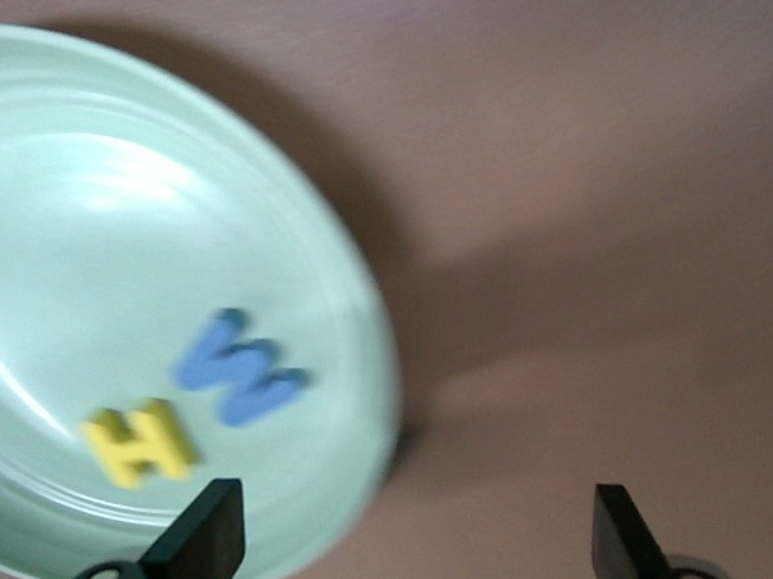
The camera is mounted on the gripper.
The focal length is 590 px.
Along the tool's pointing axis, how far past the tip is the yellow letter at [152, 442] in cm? 4.6 cm ahead.
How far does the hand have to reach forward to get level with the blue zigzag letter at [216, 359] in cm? The blue zigzag letter at [216, 359]: 3.4 cm.
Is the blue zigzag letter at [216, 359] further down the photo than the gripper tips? No.
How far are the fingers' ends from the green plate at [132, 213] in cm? The fingertips are 12.8 cm from the green plate at [132, 213].
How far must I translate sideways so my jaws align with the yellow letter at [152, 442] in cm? Roughly 9.9 cm left.
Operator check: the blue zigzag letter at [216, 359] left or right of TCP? left
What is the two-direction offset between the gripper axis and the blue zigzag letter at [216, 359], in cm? The alignment correction needed for the blue zigzag letter at [216, 359] in the gripper frame is 6.9 cm left and 3.6 cm up.
